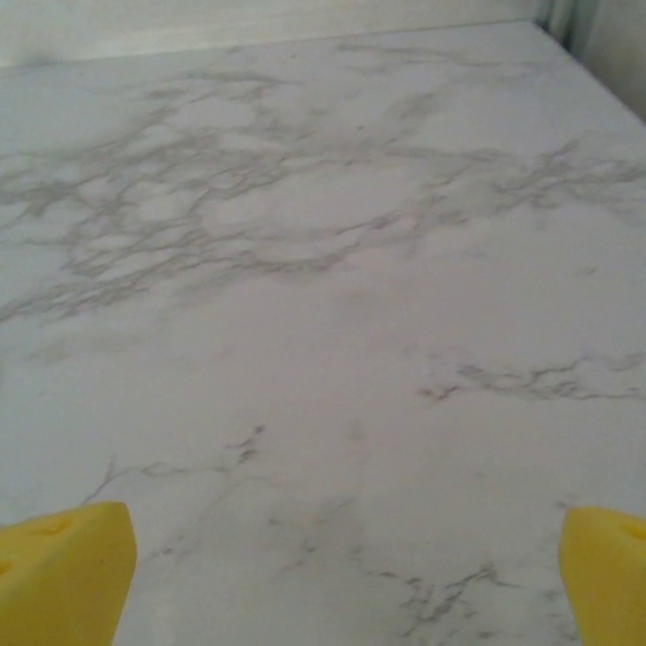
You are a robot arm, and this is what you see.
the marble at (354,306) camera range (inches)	9
